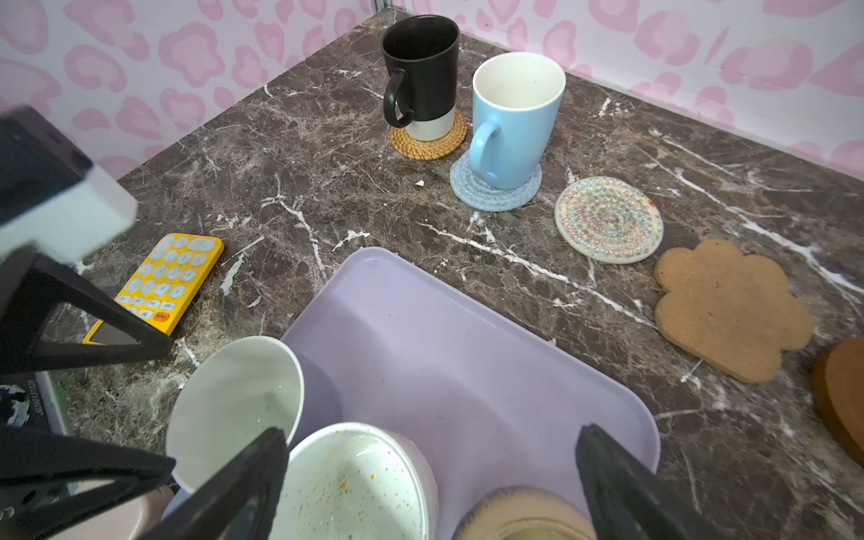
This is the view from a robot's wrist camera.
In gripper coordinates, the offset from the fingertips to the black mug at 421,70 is 0.4 cm to the left, 11.9 cm up and 31.4 cm forward.
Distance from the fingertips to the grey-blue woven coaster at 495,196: 29.9 cm.
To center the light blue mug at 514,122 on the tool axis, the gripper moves 7.9 cm to the right and 7.6 cm up.
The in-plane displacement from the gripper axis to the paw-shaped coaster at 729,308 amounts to 26.6 cm to the right and 6.1 cm down.
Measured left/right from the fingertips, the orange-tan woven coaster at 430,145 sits 0.7 cm to the right.
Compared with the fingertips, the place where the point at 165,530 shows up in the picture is lower.
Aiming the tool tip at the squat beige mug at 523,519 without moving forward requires 4.7 cm to the right and 8.0 cm down.
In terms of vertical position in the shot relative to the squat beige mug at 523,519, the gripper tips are further up.
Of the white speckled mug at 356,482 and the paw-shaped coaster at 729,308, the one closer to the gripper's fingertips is the white speckled mug.
